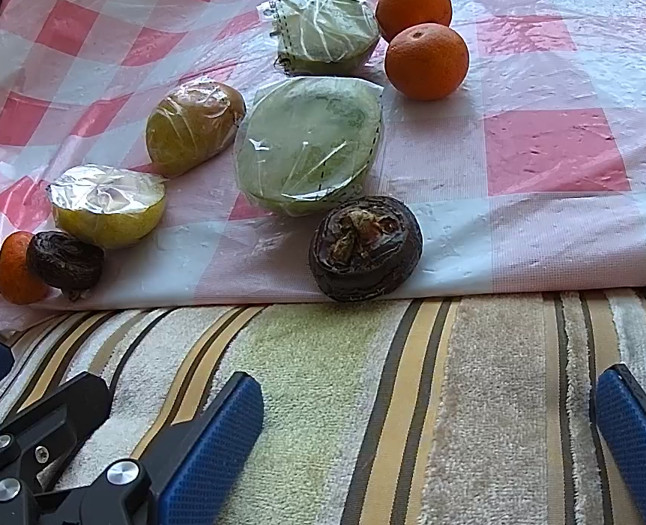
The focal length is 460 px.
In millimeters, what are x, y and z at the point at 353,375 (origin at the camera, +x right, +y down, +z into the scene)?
(8, 31, 124)

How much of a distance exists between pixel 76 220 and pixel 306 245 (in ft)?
0.362

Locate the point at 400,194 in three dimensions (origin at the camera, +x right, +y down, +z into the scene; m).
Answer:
(0.031, -0.027, 0.181)

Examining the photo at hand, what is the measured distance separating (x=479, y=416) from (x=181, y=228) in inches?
6.50

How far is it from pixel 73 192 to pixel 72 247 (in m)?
0.026

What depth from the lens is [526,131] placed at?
0.180 m

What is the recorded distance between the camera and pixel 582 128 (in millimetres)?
170

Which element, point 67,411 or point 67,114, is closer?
point 67,411

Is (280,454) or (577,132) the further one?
(577,132)

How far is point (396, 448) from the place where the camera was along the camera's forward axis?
100mm

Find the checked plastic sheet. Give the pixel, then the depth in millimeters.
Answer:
[577,147], 165 millimeters

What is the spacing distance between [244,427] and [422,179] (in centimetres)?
12.0

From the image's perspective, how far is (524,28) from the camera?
0.237 m

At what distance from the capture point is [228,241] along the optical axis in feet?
0.650

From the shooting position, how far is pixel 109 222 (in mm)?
195

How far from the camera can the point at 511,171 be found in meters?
0.169

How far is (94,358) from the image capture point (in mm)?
167

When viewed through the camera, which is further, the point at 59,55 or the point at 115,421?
the point at 59,55
